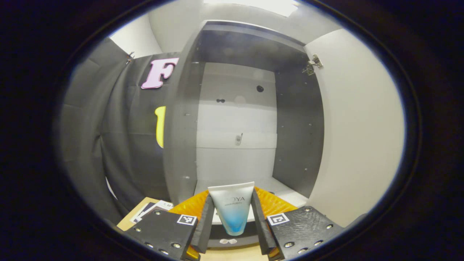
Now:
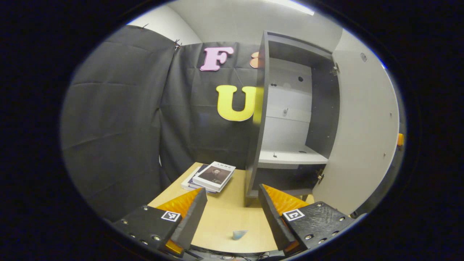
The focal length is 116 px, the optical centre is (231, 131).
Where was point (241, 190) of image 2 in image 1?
hidden
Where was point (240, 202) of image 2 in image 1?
hidden
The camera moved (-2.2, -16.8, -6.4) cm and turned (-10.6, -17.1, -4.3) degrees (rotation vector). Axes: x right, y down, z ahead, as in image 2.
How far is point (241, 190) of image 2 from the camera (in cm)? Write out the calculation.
Same point in image 1: hidden, so can't triangulate
Depth ≈ 65.1 cm
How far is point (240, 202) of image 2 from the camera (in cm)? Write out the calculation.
Same point in image 1: hidden, so can't triangulate
Depth ≈ 53.6 cm
